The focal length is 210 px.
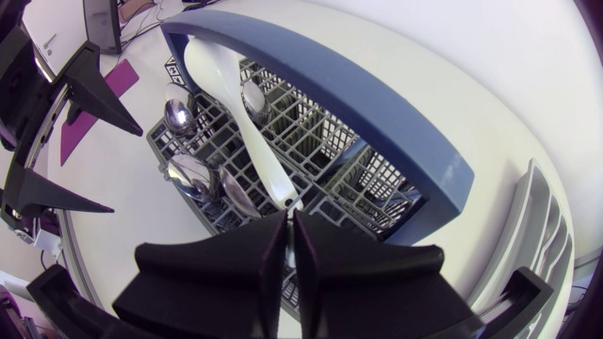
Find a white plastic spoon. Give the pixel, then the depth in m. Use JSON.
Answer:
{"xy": [236, 104], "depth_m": 0.103}

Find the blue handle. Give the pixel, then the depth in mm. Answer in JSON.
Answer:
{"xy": [377, 113], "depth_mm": 52}

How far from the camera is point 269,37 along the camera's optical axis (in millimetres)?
65

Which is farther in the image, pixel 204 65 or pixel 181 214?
pixel 181 214

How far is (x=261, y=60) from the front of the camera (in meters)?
0.07

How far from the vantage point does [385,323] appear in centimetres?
3.0

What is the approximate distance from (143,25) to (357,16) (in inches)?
36.03

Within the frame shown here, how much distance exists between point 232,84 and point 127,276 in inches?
12.73

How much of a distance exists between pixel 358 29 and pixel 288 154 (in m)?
0.48

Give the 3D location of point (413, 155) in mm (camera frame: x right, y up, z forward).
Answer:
(31, 1, 49)

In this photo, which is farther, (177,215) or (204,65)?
(177,215)

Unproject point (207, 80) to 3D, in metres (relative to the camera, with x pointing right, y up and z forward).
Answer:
(-0.043, 0.040, 0.098)

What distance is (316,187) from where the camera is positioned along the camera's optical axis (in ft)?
0.44

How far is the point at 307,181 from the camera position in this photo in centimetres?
13.7

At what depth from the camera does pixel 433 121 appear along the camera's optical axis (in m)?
0.31

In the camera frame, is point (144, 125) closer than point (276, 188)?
No

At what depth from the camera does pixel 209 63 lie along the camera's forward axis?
0.10 m

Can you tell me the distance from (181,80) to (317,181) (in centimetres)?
37.8

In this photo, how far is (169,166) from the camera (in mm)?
113

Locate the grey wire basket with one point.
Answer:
[311, 141]
